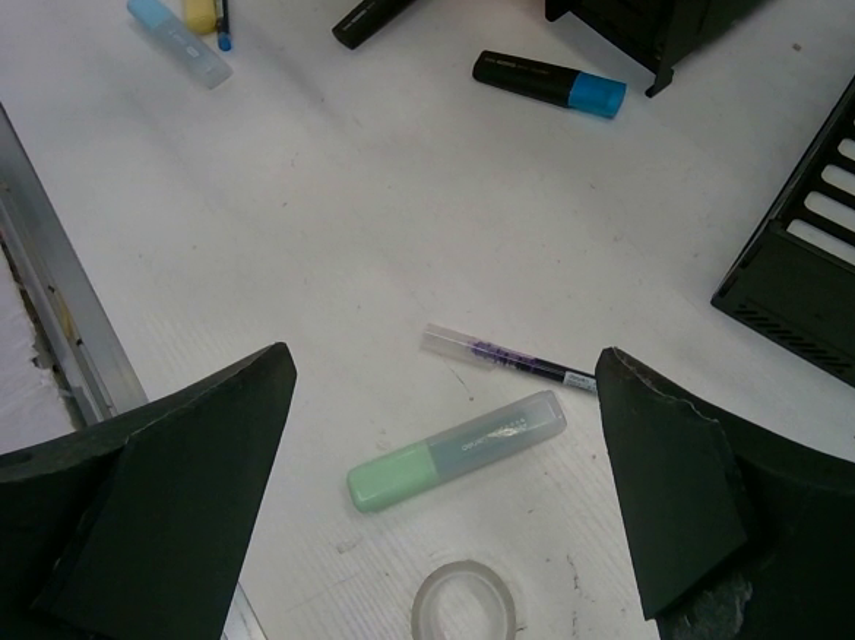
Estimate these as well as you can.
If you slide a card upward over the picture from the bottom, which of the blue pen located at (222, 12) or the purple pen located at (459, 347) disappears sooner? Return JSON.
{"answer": "the purple pen"}

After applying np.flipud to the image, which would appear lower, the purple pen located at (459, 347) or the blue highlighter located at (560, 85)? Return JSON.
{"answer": "the blue highlighter"}

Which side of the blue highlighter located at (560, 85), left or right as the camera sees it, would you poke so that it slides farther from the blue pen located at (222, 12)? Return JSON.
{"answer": "left"}

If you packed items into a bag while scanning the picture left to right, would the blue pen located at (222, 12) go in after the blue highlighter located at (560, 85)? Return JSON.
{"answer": "no"}

